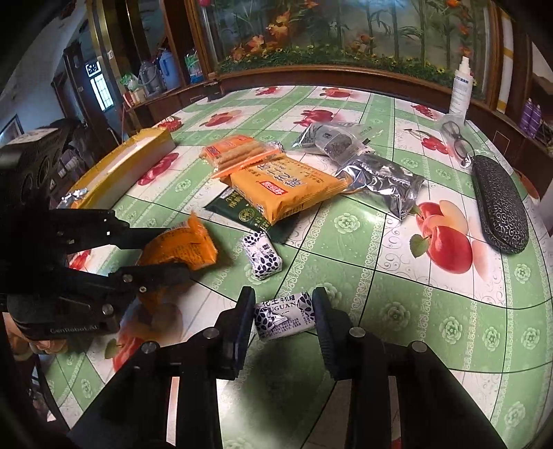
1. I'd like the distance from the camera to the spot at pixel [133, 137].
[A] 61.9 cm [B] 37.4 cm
[B]
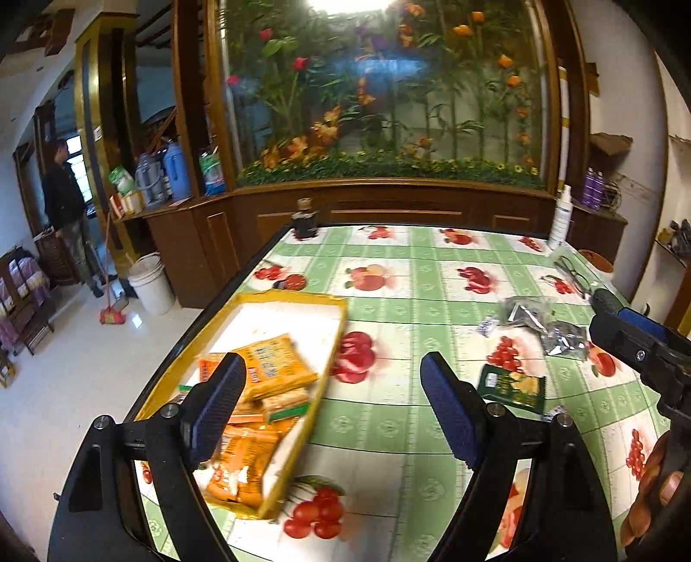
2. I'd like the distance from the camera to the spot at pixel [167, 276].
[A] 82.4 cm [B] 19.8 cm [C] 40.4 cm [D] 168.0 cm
[D]
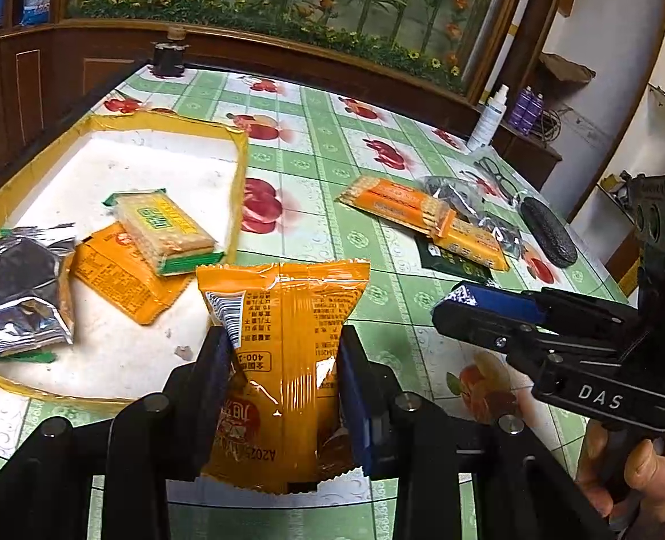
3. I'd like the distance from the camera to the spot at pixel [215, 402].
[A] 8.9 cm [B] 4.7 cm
[A]
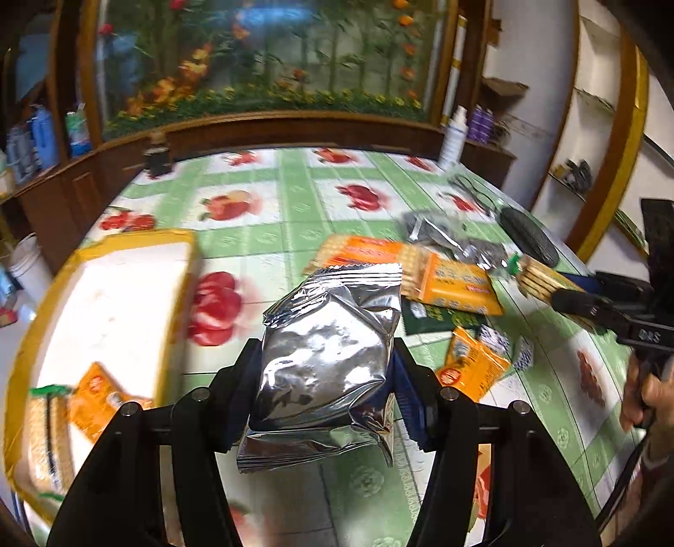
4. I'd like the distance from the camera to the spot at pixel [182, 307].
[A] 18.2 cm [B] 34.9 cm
[A]
